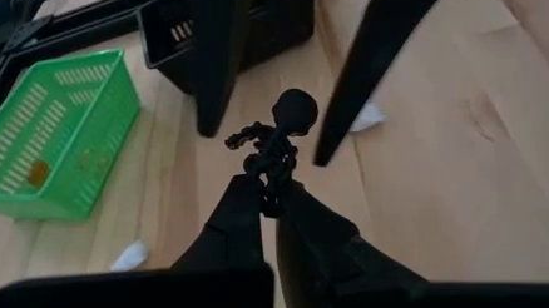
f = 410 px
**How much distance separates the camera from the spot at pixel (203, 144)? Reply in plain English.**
Roughly 324 millimetres.

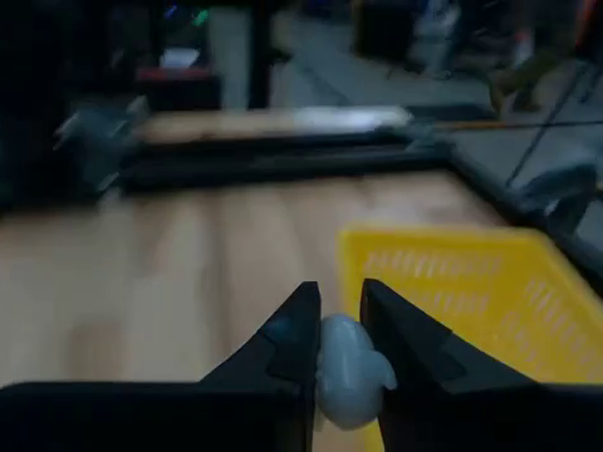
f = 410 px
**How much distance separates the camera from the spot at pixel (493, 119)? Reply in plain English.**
Roughly 3008 millimetres.

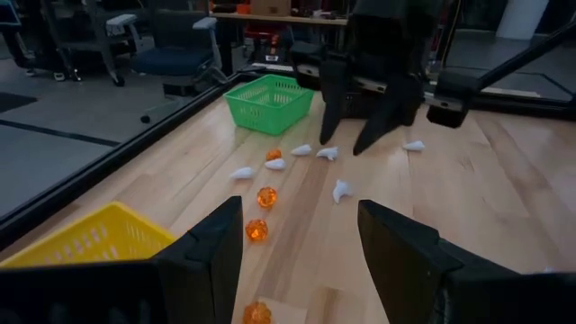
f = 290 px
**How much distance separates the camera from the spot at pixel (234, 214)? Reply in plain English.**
Roughly 87 millimetres.

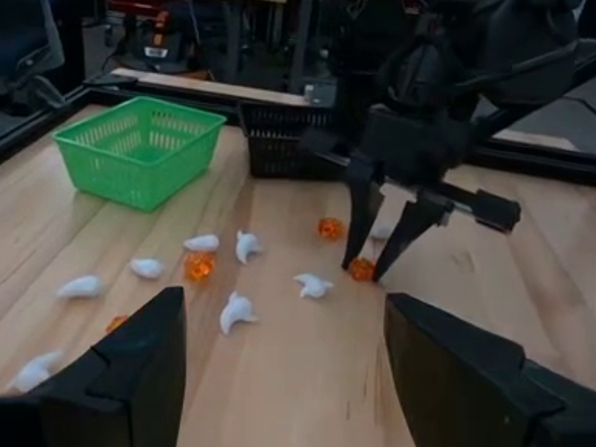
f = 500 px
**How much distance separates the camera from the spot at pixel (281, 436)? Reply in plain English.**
Roughly 283 millimetres.

